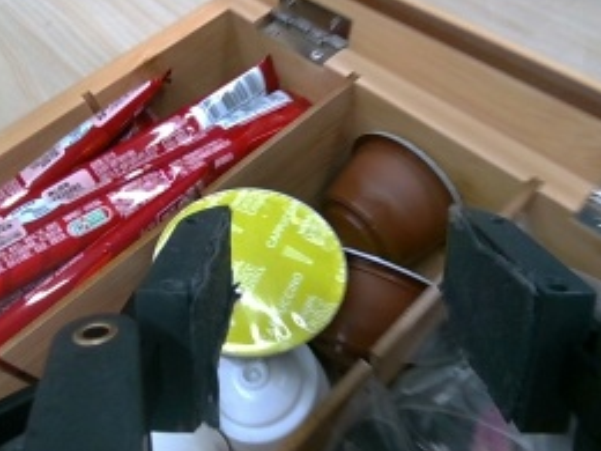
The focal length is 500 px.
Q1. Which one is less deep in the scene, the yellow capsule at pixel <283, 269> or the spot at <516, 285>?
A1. spot at <516, 285>

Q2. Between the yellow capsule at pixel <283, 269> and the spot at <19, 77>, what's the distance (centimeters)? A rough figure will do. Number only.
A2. 27

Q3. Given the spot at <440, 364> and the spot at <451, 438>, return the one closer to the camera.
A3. spot at <451, 438>

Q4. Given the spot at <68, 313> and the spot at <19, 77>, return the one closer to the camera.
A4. spot at <68, 313>

